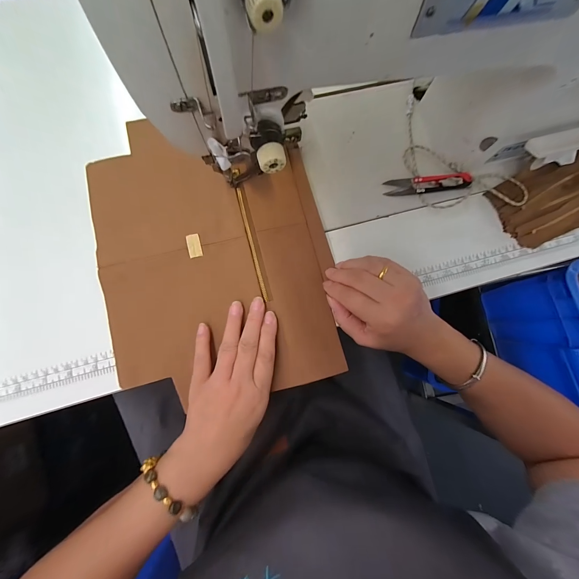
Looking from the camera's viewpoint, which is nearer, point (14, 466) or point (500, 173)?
point (500, 173)

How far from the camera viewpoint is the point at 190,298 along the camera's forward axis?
0.295 metres

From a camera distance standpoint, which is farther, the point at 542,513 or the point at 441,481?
the point at 441,481

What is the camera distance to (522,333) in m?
0.498

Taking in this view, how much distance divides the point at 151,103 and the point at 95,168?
21.7cm

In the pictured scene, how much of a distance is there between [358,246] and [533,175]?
24.5cm

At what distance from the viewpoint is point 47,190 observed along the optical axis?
38.3cm

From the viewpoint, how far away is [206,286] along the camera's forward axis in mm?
297

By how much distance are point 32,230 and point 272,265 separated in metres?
0.356

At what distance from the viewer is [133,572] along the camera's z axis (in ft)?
0.768

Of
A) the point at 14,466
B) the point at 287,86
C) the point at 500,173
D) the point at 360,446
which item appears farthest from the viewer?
the point at 14,466

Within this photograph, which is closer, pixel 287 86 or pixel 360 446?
pixel 287 86

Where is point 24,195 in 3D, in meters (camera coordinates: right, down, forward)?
(-0.362, -0.128, 0.361)

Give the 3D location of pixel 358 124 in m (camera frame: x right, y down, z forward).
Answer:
(0.090, -0.216, 0.346)

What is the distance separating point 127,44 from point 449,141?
13.07 inches

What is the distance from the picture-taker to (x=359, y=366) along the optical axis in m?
0.448

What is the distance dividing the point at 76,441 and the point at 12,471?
15.0 centimetres

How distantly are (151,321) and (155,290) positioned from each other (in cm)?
3.4

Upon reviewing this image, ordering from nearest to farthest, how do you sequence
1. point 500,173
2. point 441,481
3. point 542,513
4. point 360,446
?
point 542,513 < point 500,173 < point 360,446 < point 441,481

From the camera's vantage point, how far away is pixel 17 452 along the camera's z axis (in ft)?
2.042

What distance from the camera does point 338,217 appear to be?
12.70 inches

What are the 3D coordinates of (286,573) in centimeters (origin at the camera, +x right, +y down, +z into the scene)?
(-0.2, 20.6, 19.2)

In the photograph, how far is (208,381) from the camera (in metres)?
0.261
